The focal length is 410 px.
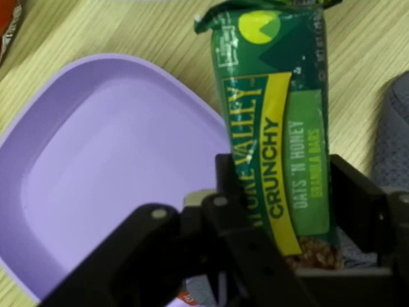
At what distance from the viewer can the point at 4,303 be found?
336 mm

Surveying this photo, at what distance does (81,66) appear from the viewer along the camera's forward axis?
27.5 cm

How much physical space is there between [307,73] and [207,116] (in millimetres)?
141

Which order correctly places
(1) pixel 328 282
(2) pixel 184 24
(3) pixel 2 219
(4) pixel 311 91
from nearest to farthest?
(1) pixel 328 282, (4) pixel 311 91, (2) pixel 184 24, (3) pixel 2 219

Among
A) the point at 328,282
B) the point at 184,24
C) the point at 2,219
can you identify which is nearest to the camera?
the point at 328,282

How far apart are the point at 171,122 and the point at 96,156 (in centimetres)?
6.1

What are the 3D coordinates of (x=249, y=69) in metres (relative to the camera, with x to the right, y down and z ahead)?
(0.015, -0.028, 0.138)

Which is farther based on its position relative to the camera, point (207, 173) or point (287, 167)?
point (207, 173)

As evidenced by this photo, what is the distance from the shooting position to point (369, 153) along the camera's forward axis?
272 millimetres

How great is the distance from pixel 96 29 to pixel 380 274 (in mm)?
252

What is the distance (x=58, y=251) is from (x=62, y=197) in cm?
4.2

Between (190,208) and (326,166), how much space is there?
5.0cm

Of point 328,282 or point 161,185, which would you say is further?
point 161,185

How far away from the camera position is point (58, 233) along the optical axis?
1.038 ft

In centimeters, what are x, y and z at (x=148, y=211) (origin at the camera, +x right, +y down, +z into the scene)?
(-1.6, 1.7, 12.1)

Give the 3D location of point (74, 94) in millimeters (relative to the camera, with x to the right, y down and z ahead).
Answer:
(-92, -42, 289)

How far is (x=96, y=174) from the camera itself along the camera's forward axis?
0.304 m

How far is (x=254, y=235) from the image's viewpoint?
0.104 meters

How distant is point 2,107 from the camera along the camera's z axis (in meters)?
0.310

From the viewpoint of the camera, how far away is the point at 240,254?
0.096 meters

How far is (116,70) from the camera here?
28.5 centimetres

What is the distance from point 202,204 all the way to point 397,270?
0.057m
